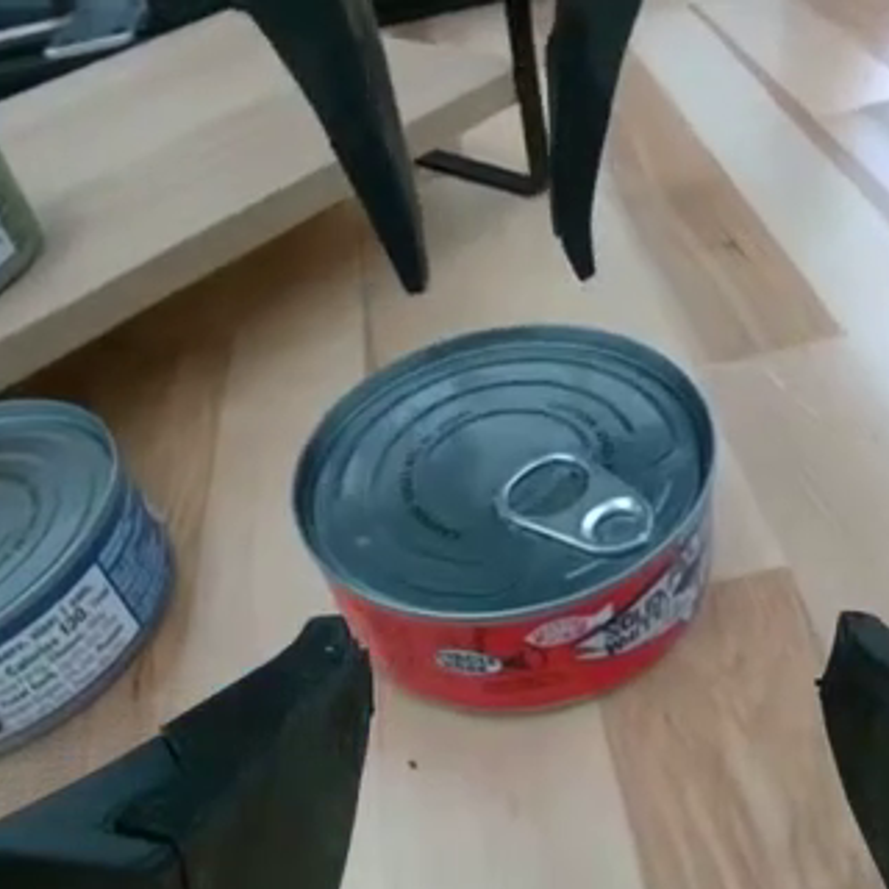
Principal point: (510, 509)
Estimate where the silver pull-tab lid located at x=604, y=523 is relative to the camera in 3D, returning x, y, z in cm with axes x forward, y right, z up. (16.3, 1.7, -0.3)
